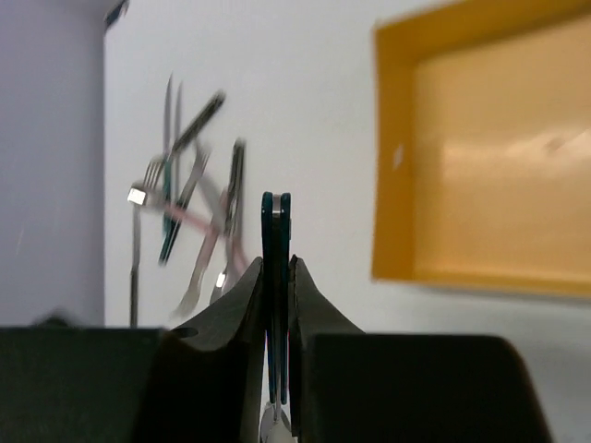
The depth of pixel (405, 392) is 3.1 cm.
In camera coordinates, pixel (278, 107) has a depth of 40.6 cm.
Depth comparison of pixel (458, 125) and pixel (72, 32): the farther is pixel (72, 32).
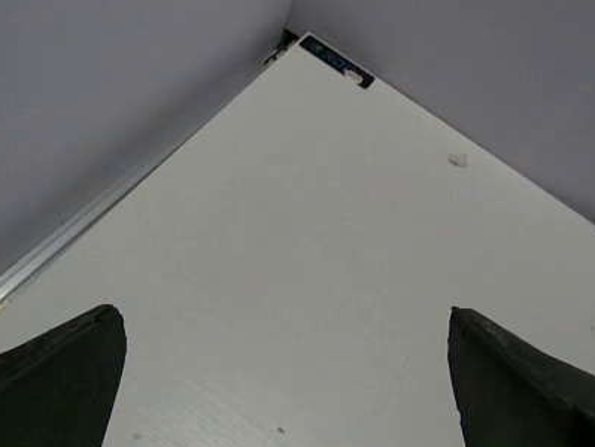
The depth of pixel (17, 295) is 50.5 cm.
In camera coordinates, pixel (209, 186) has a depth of 62.6 cm.
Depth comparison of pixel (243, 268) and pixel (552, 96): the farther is pixel (552, 96).
